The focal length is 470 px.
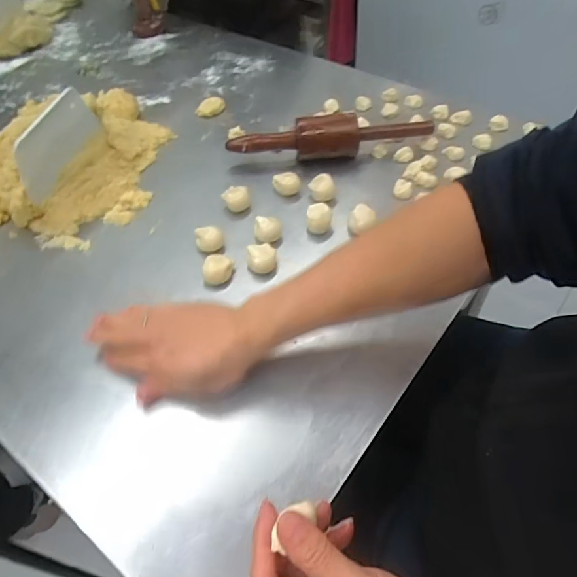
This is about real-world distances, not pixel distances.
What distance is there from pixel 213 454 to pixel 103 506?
0.102 metres

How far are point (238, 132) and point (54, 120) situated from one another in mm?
272

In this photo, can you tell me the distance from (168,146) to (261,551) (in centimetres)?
63.5

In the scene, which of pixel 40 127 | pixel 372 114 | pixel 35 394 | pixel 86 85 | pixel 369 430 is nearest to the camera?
pixel 369 430

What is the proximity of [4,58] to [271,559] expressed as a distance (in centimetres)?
115.5

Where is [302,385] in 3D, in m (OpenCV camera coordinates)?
(0.014, 0.099, 0.478)

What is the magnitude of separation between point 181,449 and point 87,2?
51.57 inches

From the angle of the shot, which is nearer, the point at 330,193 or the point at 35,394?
the point at 35,394

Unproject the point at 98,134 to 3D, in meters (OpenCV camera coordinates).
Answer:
(-0.269, -0.218, 0.665)

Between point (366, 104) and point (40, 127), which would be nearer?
point (40, 127)

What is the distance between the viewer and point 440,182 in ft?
2.146

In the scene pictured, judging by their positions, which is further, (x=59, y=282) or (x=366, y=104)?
(x=366, y=104)

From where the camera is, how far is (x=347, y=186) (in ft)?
2.174

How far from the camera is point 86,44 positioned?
106.1cm

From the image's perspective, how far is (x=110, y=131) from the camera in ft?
2.310

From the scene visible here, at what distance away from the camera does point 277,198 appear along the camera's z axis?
66.0cm

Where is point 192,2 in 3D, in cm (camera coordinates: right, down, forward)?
(-24.1, -71.3, 117.3)

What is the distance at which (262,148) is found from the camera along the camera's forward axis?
0.693m

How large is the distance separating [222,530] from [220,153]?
1.793ft

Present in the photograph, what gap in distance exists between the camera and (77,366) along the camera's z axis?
0.510 m

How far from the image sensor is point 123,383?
0.487 meters

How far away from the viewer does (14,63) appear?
3.316 feet

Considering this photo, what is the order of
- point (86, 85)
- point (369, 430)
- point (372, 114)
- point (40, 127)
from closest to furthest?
1. point (369, 430)
2. point (40, 127)
3. point (372, 114)
4. point (86, 85)
